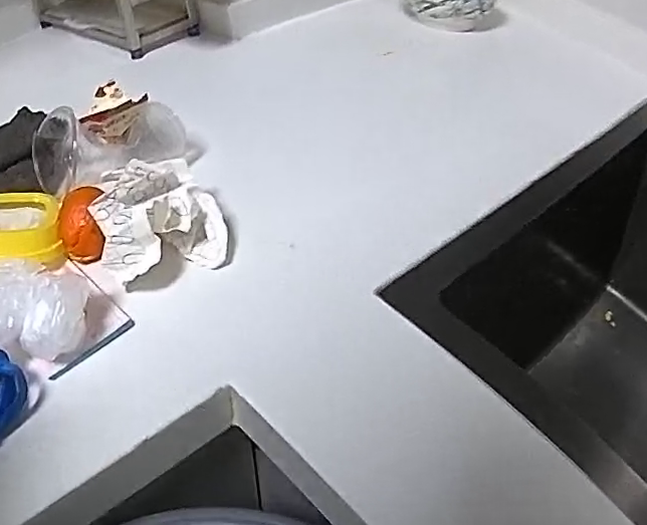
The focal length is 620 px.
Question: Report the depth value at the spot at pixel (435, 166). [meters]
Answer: 0.429 m

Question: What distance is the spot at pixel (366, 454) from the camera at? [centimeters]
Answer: 26.5 cm

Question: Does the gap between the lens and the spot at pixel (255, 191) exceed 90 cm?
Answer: no

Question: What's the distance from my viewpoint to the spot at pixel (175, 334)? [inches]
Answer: 12.3 in

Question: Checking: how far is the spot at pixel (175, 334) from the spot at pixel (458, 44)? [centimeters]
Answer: 44.4 cm

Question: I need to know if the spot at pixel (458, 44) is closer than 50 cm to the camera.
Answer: no

